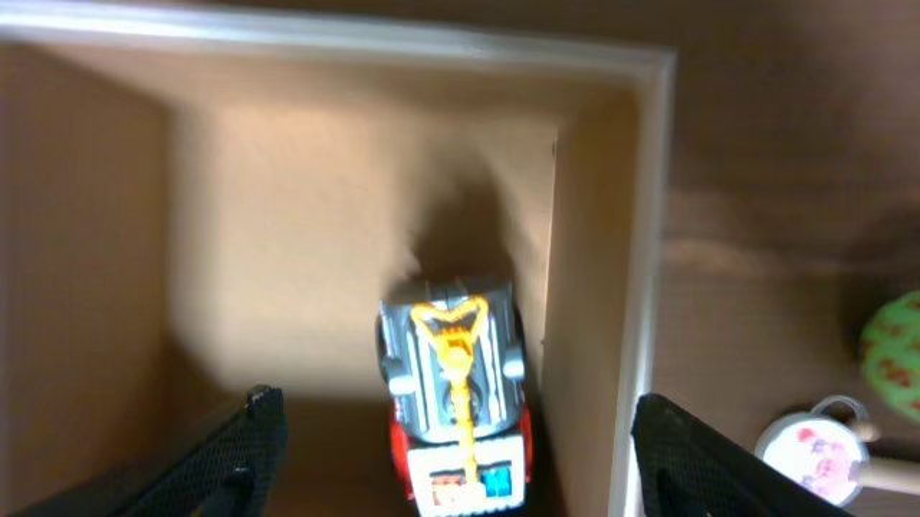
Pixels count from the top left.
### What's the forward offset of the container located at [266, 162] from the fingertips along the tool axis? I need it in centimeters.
14.3

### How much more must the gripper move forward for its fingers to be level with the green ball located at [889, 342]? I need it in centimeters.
10.4

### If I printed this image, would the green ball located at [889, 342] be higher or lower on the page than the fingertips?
higher

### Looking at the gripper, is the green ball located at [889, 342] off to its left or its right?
right

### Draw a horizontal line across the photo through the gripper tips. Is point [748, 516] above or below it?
below

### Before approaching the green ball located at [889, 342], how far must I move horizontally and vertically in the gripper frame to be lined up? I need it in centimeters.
19.5 to the right; 5.1 down

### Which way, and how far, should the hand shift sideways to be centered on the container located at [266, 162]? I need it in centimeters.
8.9 to the left

